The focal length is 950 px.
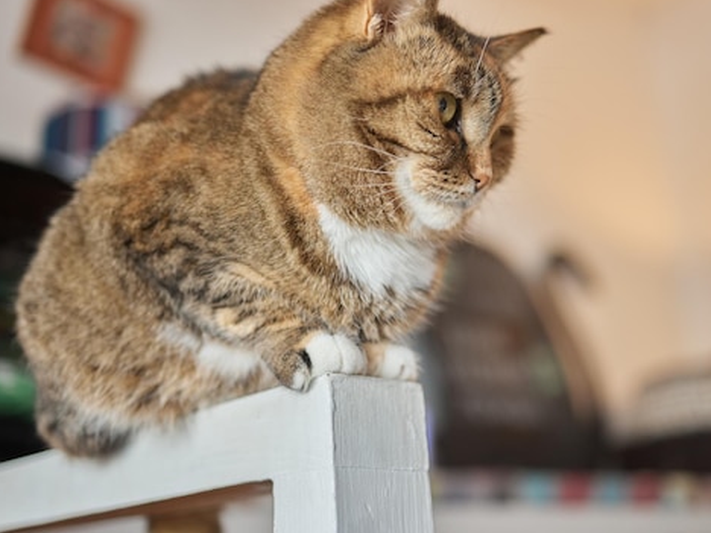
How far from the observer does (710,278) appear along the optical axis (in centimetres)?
265

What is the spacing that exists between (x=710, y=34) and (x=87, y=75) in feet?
5.96

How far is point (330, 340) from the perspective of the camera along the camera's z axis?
54 centimetres

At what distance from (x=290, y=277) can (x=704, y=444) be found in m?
1.62

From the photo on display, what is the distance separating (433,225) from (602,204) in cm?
204

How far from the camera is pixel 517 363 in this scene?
210 centimetres

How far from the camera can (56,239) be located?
0.75 metres

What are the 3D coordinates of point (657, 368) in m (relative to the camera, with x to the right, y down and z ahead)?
(0.83, 0.28, 2.58)

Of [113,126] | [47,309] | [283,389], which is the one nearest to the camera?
[283,389]

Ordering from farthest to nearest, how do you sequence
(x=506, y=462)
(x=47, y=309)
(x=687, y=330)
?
(x=687, y=330)
(x=506, y=462)
(x=47, y=309)

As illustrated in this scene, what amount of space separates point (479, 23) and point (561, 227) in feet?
2.06

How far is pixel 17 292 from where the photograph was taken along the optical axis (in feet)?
2.71

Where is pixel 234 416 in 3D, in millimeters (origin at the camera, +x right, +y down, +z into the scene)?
(-67, 84, 531)

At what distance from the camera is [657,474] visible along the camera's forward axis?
201 centimetres

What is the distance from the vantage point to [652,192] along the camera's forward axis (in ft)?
8.96

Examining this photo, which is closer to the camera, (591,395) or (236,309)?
(236,309)

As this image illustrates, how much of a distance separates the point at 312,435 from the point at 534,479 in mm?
1283

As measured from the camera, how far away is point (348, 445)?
1.48ft

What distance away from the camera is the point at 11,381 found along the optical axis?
1.34m

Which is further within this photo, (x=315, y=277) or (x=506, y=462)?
(x=506, y=462)

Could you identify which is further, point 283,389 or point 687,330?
point 687,330

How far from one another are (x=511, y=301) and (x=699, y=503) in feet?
1.94

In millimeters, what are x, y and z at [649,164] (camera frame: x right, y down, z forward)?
(864, -299, 2753)
